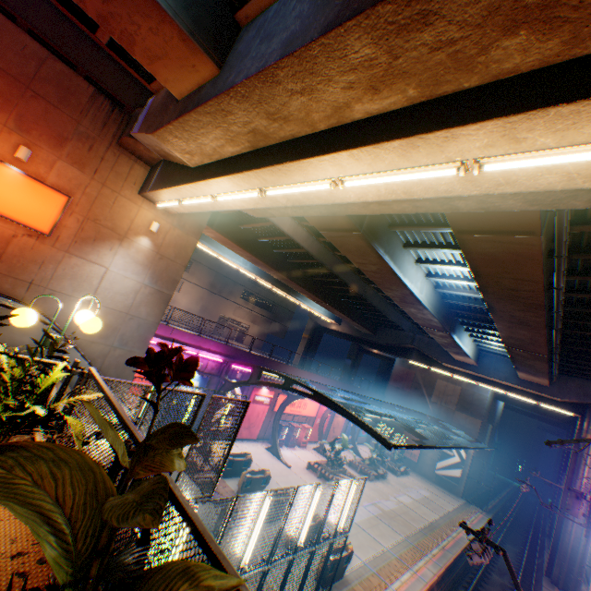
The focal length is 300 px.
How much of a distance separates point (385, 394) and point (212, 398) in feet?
137

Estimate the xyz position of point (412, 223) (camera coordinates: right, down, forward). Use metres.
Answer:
(4.79, -2.97, 12.12)

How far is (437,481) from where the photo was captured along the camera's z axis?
3591 cm

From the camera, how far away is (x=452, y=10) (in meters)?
3.30

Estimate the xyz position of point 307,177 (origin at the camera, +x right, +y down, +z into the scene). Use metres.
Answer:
(0.25, -2.56, 6.43)

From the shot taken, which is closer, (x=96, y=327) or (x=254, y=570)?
(x=96, y=327)

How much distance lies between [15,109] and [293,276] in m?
18.3

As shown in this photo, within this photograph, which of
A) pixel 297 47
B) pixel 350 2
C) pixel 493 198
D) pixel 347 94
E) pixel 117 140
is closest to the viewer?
pixel 350 2

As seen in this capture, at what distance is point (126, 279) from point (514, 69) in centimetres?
1378

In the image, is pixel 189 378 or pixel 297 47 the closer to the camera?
pixel 189 378

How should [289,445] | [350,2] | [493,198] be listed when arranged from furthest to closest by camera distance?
[289,445] > [493,198] > [350,2]

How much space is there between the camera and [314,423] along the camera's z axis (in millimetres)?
31734

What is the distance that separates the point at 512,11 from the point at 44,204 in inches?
524

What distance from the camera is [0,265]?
10039 millimetres

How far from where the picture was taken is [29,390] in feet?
11.7

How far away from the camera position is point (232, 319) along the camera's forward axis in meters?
47.5

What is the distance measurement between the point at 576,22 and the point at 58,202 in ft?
45.2

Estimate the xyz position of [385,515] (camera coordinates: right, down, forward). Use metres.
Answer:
(6.60, 16.14, 21.66)

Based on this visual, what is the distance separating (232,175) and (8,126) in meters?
8.31

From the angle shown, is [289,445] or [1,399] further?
[289,445]

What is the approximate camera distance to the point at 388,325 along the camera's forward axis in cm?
3550

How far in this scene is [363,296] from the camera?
88.4ft

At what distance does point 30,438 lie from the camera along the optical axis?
148 inches
